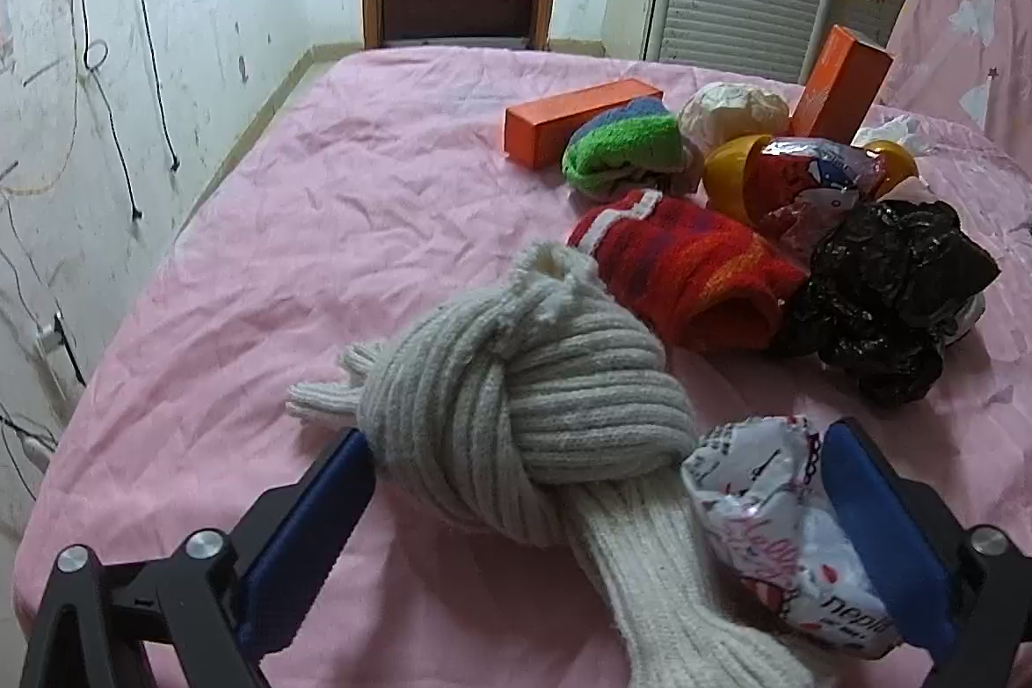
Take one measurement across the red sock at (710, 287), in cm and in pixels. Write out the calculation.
Actual size: about 6.9 cm
Edges: (601, 206), (775, 335)
Size in pixels = sqrt((775 - 601)^2 + (335 - 206)^2) = 217 px
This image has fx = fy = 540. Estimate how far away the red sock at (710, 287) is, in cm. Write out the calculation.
Distance from the camera = focal length * actual size / size in pixels = 540 * 6.9 / 217 = 17.2 cm
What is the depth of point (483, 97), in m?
0.31
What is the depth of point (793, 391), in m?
0.17
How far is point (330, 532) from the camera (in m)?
0.09
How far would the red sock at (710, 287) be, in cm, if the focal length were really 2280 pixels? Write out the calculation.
Distance from the camera = focal length * actual size / size in pixels = 2280 * 6.9 / 217 = 72.5 cm
